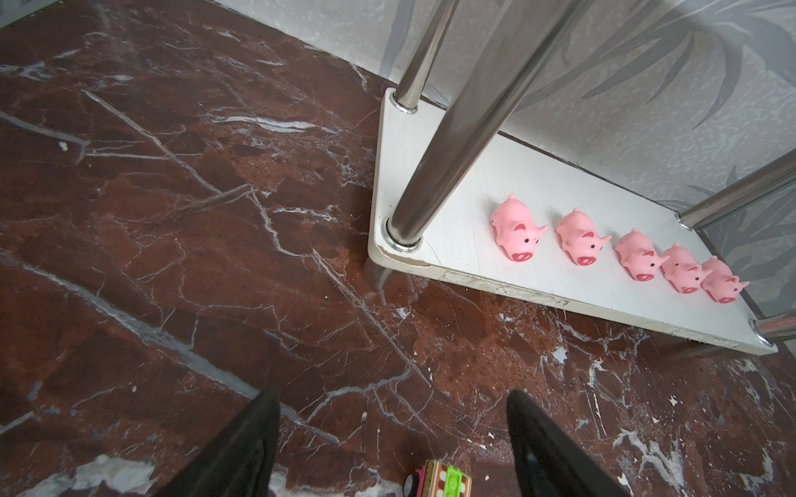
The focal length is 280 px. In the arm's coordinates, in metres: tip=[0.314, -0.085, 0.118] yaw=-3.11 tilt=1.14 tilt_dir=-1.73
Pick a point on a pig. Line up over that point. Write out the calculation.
Pig: at (518, 233)
Spot straight below the gripper: (327, 437)
Error right in the image ≈ 0.110 m
Error up in the image ≈ 0.118 m
Image right, in the arm's axes = (cos(yaw), sin(yaw)) = (cos(-3.11), sin(-3.11)) = (-1.000, -0.032)
Image up, in the arm's axes = (-sin(yaw), cos(yaw)) = (0.032, -1.000)
Move = error right × image right + error up × image up = 0.110 × (-1.000, -0.032) + 0.118 × (0.032, -1.000) = (-0.106, -0.122) m
Goal = tip + move = (0.314, -0.085) + (-0.106, -0.122) = (0.208, -0.207) m
Length of the move = √((-0.106)² + (-0.122)²) = 0.162 m
Lined up to begin with (within 0.02 m)? 0.162 ≥ 0.02, so no
